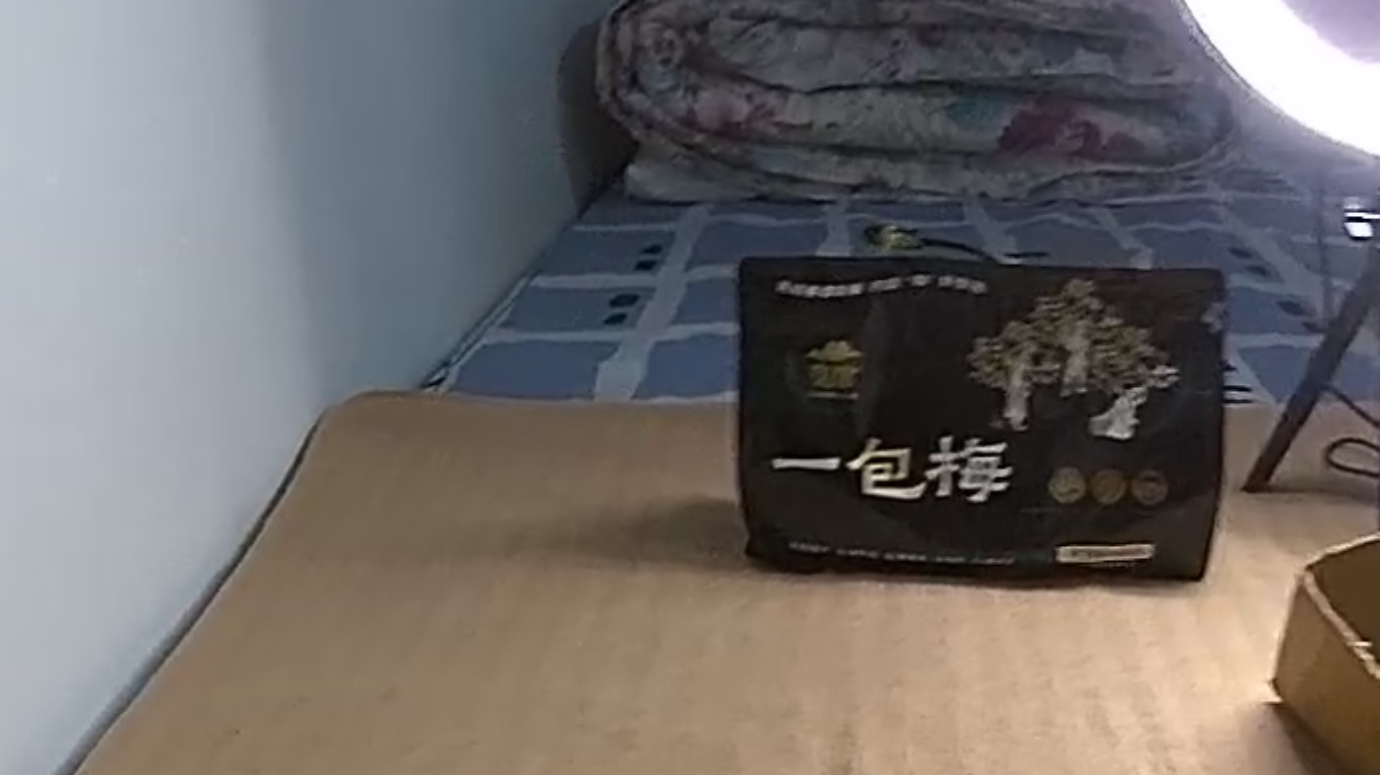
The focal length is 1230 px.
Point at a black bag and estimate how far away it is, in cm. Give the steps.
Location: (931, 410)
Edge pixels: (739, 407), (1224, 419)
Span in the image = sqrt((1224 - 739)**2 + (419 - 407)**2) = 485 px
Actual span ~ 23.2 cm
Distance from the camera = focal length * actual span / span in the image = 1230 * 23.2 / 485 = 58.8 cm
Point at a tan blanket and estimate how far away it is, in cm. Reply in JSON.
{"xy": [500, 696], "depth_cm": 51.1}
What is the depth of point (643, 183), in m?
1.32
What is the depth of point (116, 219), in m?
0.51
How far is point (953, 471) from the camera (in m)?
0.58
